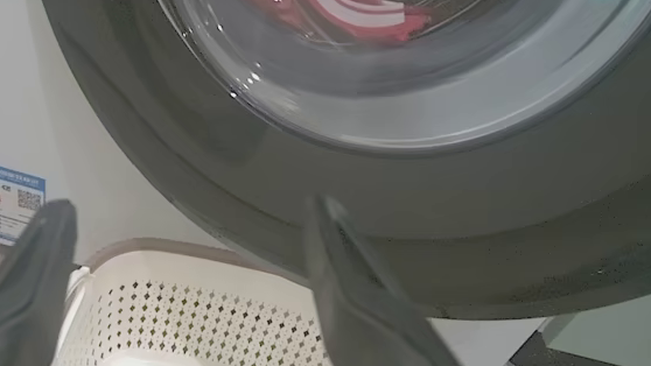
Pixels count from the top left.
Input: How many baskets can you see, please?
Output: One basket
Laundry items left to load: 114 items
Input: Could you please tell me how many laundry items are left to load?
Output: There are 114 items left to load.
Input: Please give distance of the point at (356, 54) from the white washing machine at (11, 33). [meters] Tell me briefly.
Output: Just about 0.315m.
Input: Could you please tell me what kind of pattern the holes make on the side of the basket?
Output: Rows of small diamond-shaped holes
Input: Depth reading at the point at (352, 309) in meters? Tell me briefly.
Output: Looks like 0.082m.
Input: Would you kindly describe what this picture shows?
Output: A close view of a washing machine's round door with something red and white behind the glass, a pale perforated basket below it, and two dark gripper fingers in the foreground.
Input: Please report the distance between the lens and the white washing machine at (11, 33). [meters] Answer in a sentence.
Output: That's 0.474m.
